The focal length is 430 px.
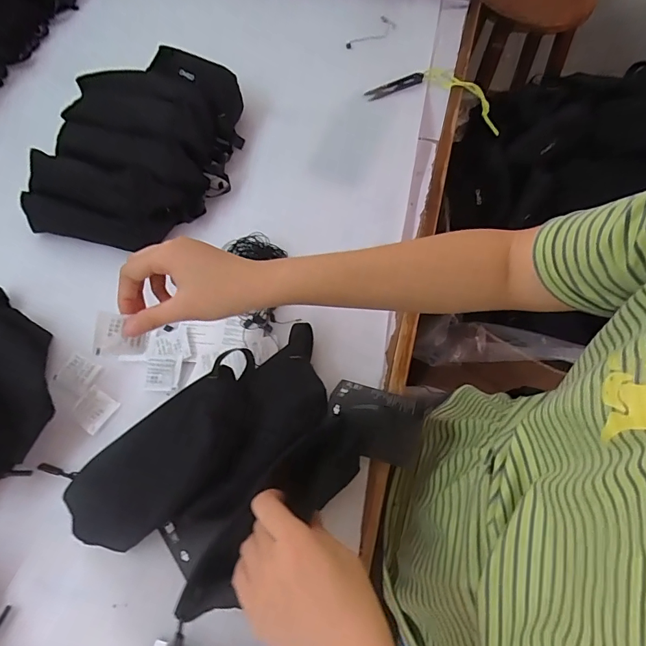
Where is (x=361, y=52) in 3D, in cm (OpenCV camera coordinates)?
(6.3, -44.2, 70.6)

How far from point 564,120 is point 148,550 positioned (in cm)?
89.2

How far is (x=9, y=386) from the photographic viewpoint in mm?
416

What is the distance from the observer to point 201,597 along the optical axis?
12.26 inches

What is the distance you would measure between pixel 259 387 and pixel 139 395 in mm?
135

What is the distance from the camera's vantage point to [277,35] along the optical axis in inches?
29.58

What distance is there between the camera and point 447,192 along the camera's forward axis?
2.520 feet

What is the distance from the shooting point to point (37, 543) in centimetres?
40.3

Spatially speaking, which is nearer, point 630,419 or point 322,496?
point 630,419

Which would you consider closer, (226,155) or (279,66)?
(226,155)

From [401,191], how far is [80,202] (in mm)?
414

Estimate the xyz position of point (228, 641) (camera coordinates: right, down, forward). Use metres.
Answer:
(-0.080, 0.271, 0.367)

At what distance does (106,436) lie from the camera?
0.44 m

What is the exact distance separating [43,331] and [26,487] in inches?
6.63

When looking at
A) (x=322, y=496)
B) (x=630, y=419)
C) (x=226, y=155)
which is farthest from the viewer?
(x=226, y=155)

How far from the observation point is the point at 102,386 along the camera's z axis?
1.523ft

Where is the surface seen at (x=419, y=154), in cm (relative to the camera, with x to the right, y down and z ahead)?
(13.4, -23.5, 59.9)

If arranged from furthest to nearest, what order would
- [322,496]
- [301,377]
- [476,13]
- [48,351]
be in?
[476,13], [48,351], [301,377], [322,496]

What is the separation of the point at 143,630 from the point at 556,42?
55.29 inches

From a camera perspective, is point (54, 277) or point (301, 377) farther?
point (54, 277)

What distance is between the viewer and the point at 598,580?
0.23 meters

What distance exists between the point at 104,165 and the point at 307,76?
44.1 centimetres

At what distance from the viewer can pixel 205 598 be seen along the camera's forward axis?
1.028ft
